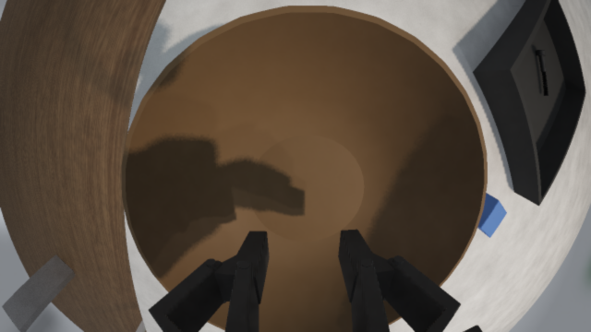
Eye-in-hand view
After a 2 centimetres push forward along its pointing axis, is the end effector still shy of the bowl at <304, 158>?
yes
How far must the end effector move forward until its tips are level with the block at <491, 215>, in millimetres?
approx. 15 millimetres
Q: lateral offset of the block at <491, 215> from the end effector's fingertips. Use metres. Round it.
0.17 metres to the right
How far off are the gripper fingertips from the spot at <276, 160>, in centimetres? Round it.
approx. 6 centimetres
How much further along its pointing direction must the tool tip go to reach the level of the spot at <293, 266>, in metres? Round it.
approx. 0.03 metres
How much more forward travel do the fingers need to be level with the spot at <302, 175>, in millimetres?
approx. 37 millimetres
